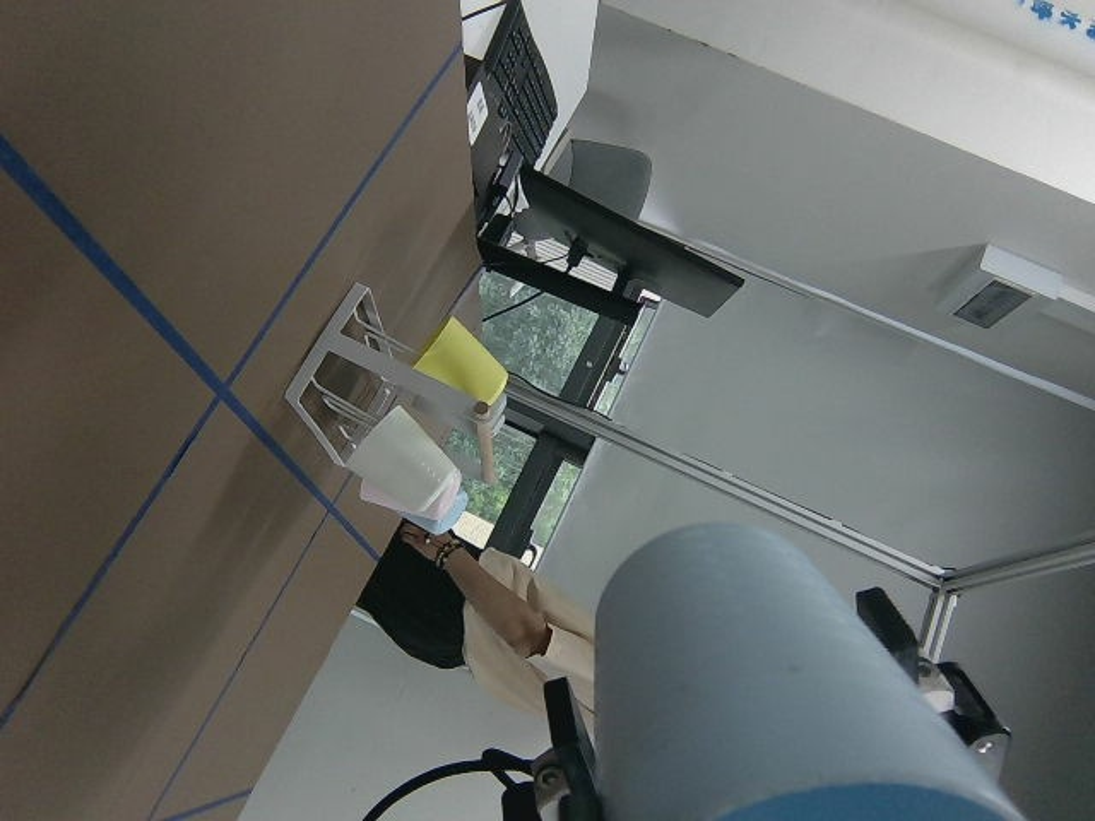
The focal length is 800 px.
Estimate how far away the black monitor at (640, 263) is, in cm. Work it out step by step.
True size ≈ 31.2 cm
Edge pixels: (531, 208), (721, 305)
Apparent size = sqrt((721 - 531)^2 + (305 - 208)^2) = 213 px
Depth = focal length * true size / apparent size = 800 * 31.2 / 213 = 117.2 cm
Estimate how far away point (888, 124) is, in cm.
217.0
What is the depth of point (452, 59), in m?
0.746
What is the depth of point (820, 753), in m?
0.147
